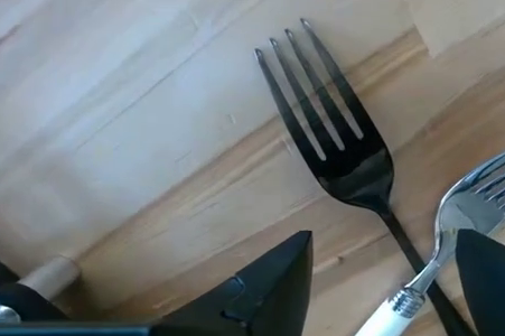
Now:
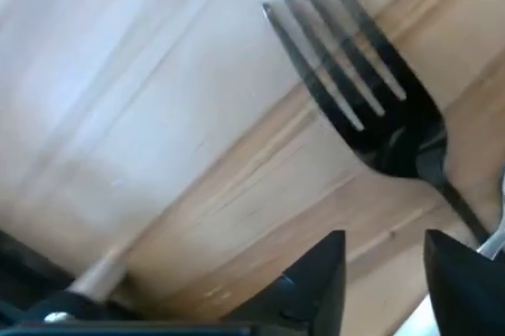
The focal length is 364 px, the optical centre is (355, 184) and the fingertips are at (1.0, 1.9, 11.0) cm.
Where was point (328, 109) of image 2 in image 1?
[299, 140]
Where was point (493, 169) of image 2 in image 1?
[430, 207]
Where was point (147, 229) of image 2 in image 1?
[114, 231]
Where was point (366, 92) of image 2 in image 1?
[331, 130]
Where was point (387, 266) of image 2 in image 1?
[335, 290]
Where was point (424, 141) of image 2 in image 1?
[375, 176]
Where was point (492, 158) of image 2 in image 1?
[430, 197]
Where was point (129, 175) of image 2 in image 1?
[106, 178]
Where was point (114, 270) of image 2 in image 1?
[67, 271]
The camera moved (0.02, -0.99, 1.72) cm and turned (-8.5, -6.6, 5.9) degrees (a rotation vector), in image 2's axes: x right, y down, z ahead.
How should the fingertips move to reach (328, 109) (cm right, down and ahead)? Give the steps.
Match in image 1: (299, 140)
Lens distortion: small
Without the rotation = (299, 140) rotated by (8.5, 6.6, -5.9) degrees = (333, 89)
Shift in y = 89 - 109 = -20 px
Pixels from centre = 89 - 184 = -95 px
Depth = (focal length * move down - pixels from centre * move ahead) / shift = (364 * (-0.99) - (-95) * 1.72) / (-20) = (-360.36 - (-163.4)) / (-20) = -196.96 / (-20) = 9.8 cm
Right of the camera = (x - centre x) * depth / focal length = (328 - 355) * 9.8 / 364 = -0.7 cm
Down from the camera = (y - centre y) * depth / focal length = (109 - 184) * 9.8 / 364 = -2.0 cm
Offset = (right, down, depth) - fingertips = (-0.7, -2.0, 9.8) - (1.0, 1.9, 11.0) = (-1.7, -3.9, -1.2) cm
Between the fingers? no
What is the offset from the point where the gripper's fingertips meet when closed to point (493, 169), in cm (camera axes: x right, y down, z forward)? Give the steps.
Match in image 1: (430, 207)
Lens distortion: small
Without the rotation = (430, 207) rotated by (8.5, 6.6, -5.9) degrees = (475, 142)
Shift in y = 142 - 169 = -27 px
Pixels from centre = 142 - 184 = -42 px
Depth = (focal length * move down - pixels from centre * move ahead) / shift = (364 * (-0.99) - (-42) * 1.72) / (-27) = (-360.36 - (-72.24)) / (-27) = -288.12 / (-27) = 10.7 cm
Right of the camera = (x - centre x) * depth / focal length = (493 - 355) * 10.7 / 364 = 4.1 cm
Down from the camera = (y - centre y) * depth / focal length = (169 - 184) * 10.7 / 364 = -0.4 cm
Offset = (right, down, depth) - fingertips = (4.1, -0.4, 10.7) - (1.0, 1.9, 11.0) = (3.1, -2.3, -0.3) cm
Between the fingers? no
